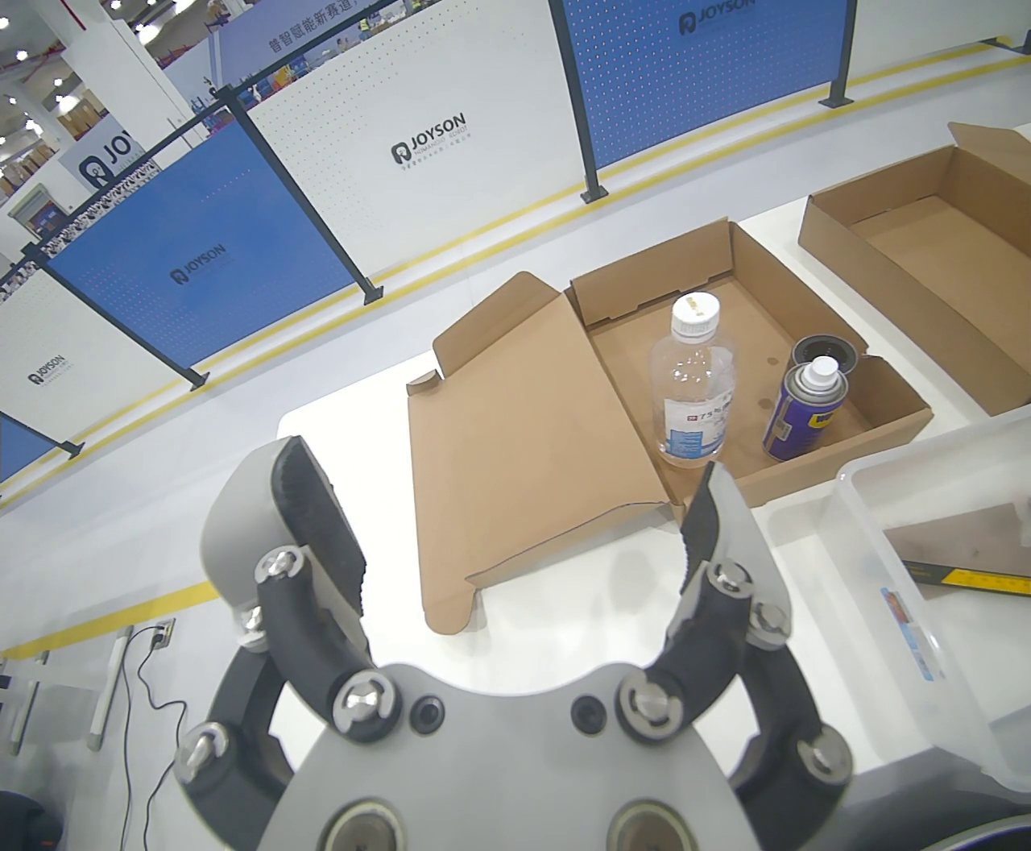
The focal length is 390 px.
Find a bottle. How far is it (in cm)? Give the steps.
Pixel: (693, 362)
Opposite edges: (652, 383), (735, 377)
Apparent size = sqrt((735 - 652)^2 + (383 - 377)^2) = 83 px
Real size ≈ 6.0 cm
Distance = focal length * real size / apparent size = 390 * 6.0 / 83 = 28.2 cm
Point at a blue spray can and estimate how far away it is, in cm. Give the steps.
Pixel: (814, 391)
Opposite edges: (780, 392), (827, 424)
Apparent size = sqrt((827 - 780)^2 + (424 - 392)^2) = 57 px
Real size ≈ 4.4 cm
Distance = focal length * real size / apparent size = 390 * 4.4 / 57 = 30.1 cm
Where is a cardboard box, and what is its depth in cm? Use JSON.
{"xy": [535, 450], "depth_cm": 41.0}
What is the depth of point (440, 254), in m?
2.368
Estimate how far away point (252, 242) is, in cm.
209.6
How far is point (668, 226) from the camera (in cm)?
181.2
